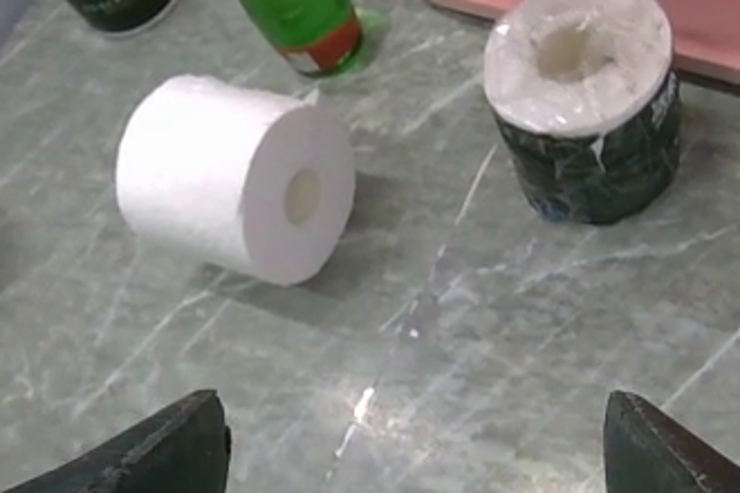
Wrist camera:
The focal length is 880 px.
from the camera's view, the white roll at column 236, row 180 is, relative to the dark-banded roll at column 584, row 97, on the left.
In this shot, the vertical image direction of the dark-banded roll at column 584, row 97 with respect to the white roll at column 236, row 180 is up.
